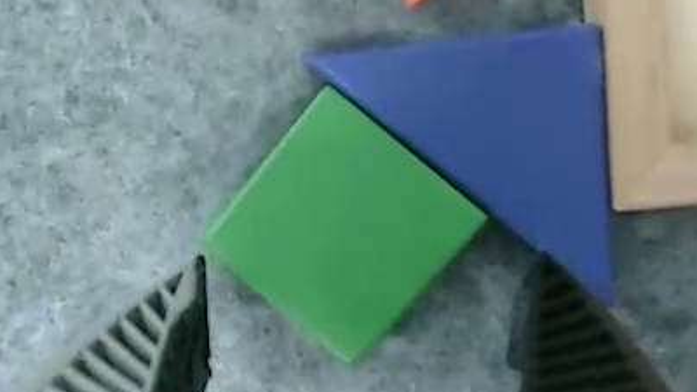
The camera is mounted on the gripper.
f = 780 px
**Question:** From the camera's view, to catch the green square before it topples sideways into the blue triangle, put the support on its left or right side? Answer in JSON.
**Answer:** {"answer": "right"}

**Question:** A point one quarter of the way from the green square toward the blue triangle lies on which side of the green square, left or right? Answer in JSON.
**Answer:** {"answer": "right"}

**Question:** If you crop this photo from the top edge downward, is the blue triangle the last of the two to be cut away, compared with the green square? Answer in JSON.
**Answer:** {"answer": "no"}

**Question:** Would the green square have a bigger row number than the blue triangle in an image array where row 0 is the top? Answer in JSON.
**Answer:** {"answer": "yes"}

